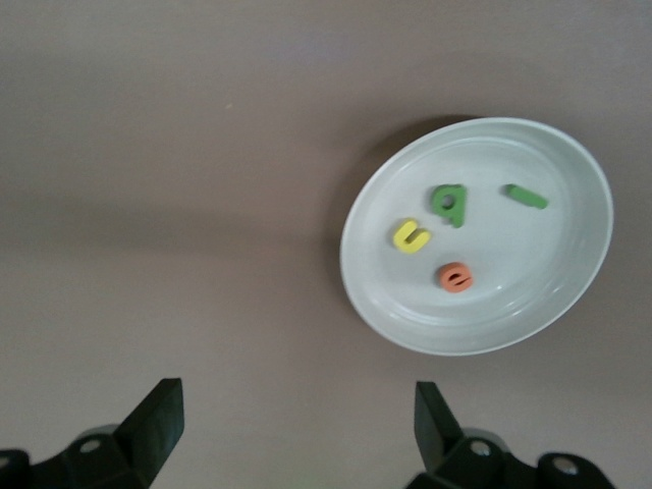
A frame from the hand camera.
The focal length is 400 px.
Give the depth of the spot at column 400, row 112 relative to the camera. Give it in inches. Approximately 10.6 inches
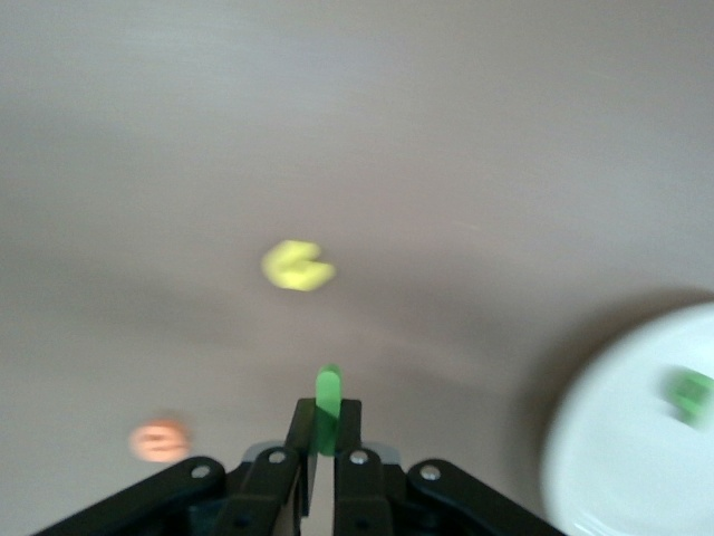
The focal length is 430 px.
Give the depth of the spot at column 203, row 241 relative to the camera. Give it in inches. Approximately 9.5 inches
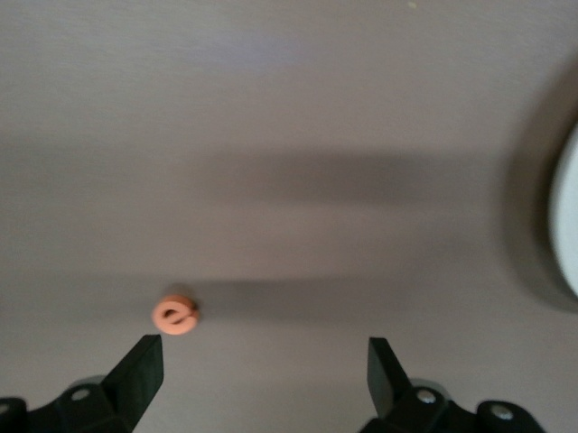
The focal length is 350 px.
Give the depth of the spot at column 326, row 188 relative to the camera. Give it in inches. Approximately 8.2 inches
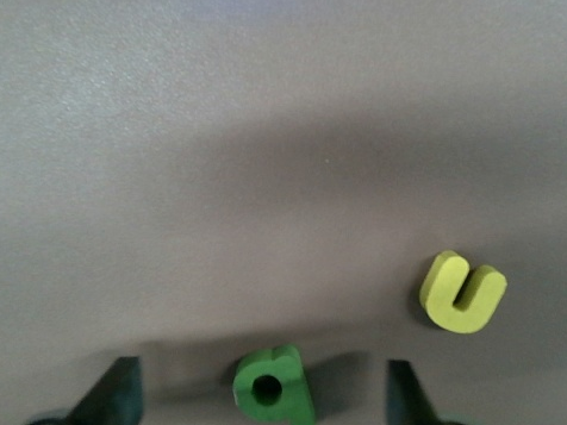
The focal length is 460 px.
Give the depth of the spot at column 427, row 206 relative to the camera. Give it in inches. Approximately 5.9 inches
